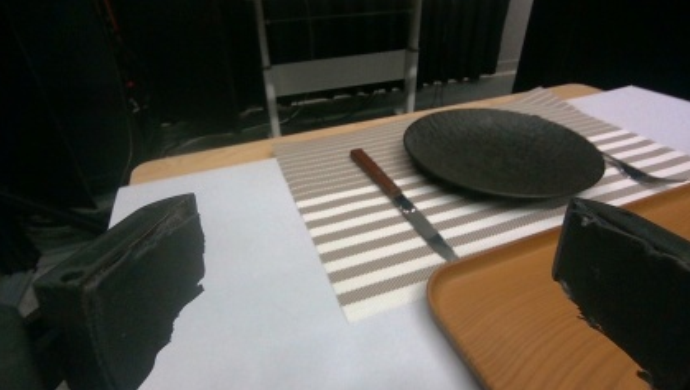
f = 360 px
Input: Compare the depth of the spot at pixel (12, 170) and the spot at pixel (399, 171). Which is farther? Use a full sentence.
Output: Of the spot at pixel (12, 170) and the spot at pixel (399, 171), the one with the larger depth is the spot at pixel (12, 170).
Input: Pick the farther one: the spot at pixel (269, 81) or the spot at pixel (257, 119). Use a full sentence.
Output: Of the spot at pixel (269, 81) and the spot at pixel (257, 119), the one with the larger depth is the spot at pixel (257, 119).
Input: Order the spot at pixel (242, 244) and the spot at pixel (531, 117) by distance to the camera: which is closest? Use a full sentence.
Output: In the comparison between the spot at pixel (242, 244) and the spot at pixel (531, 117), the closer to the camera is the spot at pixel (242, 244).
Input: Let me know the depth of the spot at pixel (121, 109). Tell me briefly.
Output: The depth of the spot at pixel (121, 109) is 124.8 cm.
Input: Could you tell me how far apart the spot at pixel (121, 109) and the spot at pixel (257, 119) really are? Use a full sentence.
Output: The distance from the spot at pixel (121, 109) to the spot at pixel (257, 119) is 97.9 cm.
